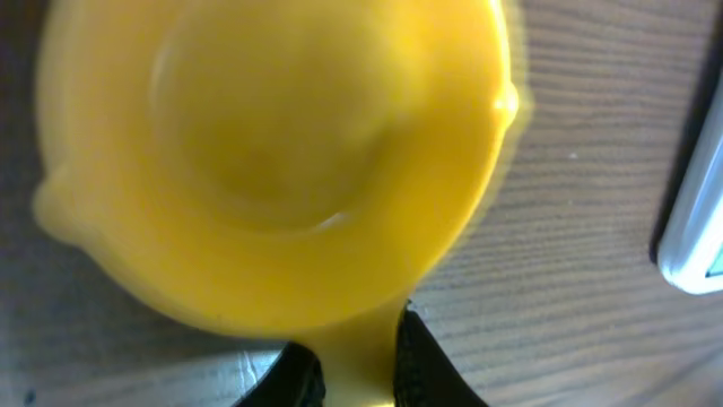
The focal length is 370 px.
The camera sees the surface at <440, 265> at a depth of 10.5 cm.
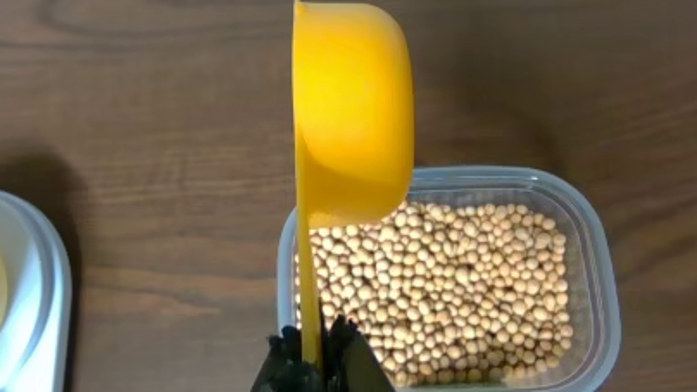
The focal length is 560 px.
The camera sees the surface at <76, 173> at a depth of 38.8 cm.
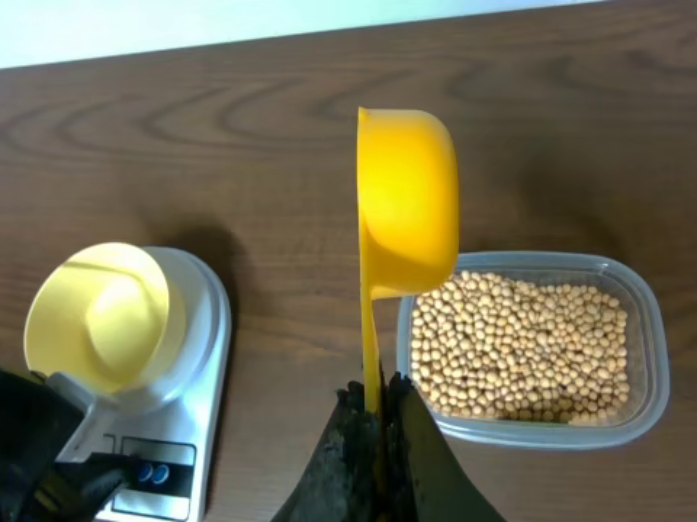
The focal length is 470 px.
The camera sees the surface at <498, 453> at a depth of 33.7 cm.
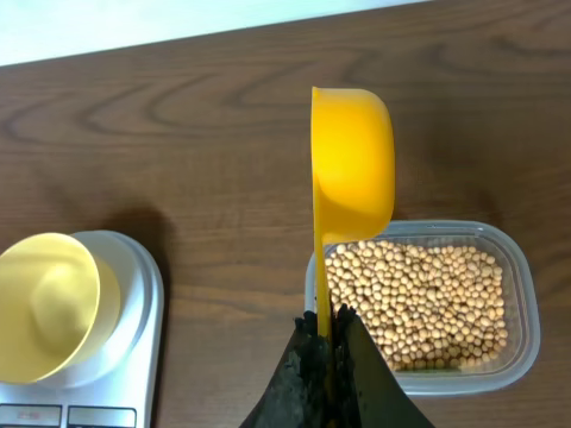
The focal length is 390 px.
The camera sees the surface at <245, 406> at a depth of 34.3 cm.
